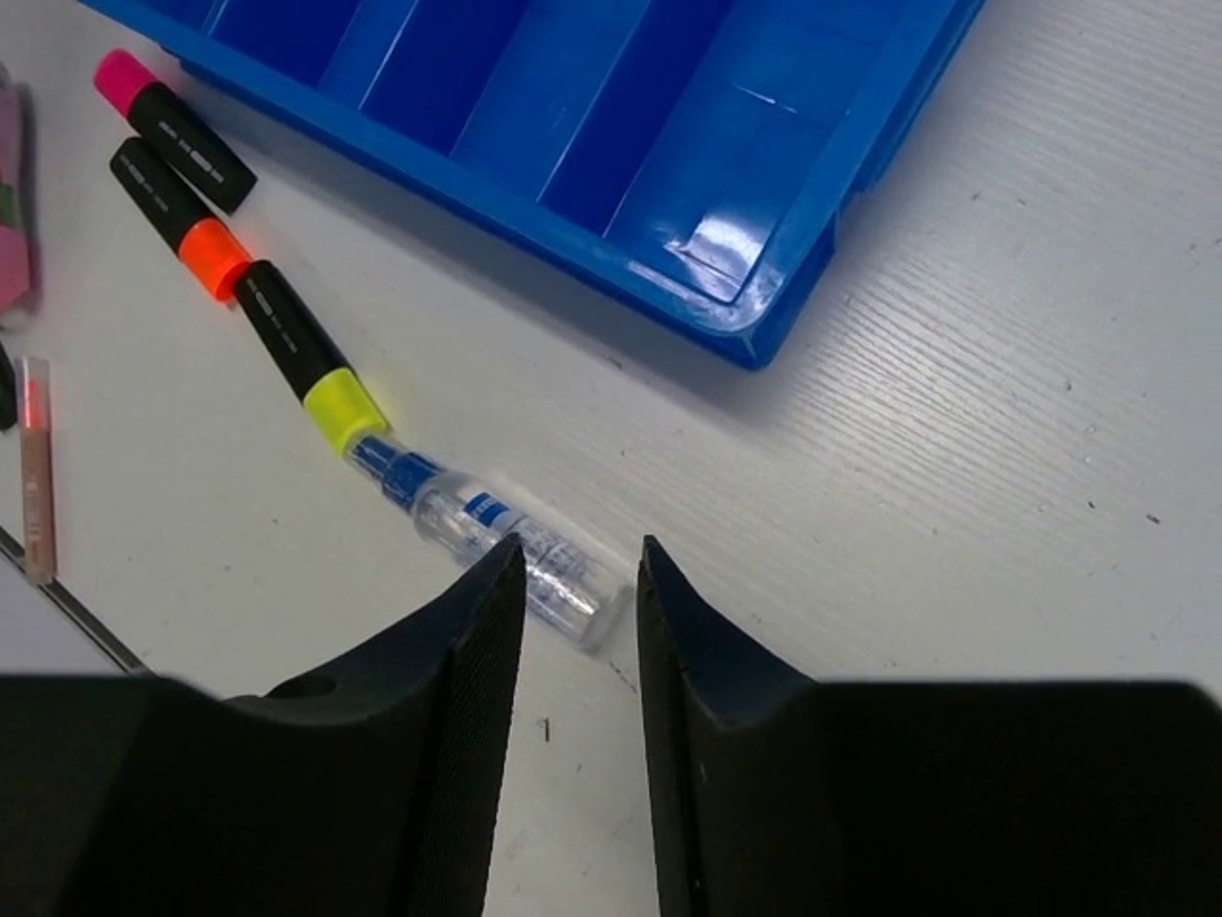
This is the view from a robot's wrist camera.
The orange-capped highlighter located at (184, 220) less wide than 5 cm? yes
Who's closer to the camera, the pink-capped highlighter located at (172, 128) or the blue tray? blue tray
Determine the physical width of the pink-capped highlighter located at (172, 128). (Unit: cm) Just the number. 2.8
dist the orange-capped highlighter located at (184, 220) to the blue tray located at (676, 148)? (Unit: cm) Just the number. 23.7
